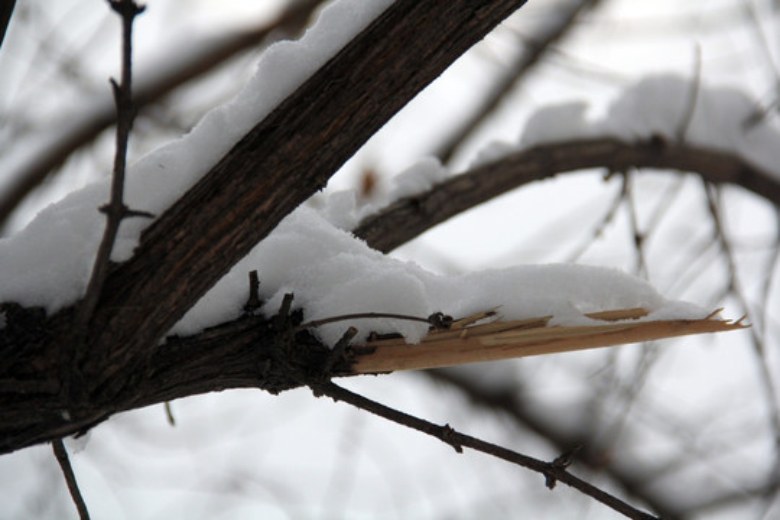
the pale yellow wood splinter at (523, 340) len = 193 mm
width of the bare twig at (361, 317) in scene = 3 mm
camera range to the bare twig at (361, 317) = 518 mm
spatial distance the bare twig at (361, 317) to the pale yellow wood splinter at (523, 340) = 82 mm
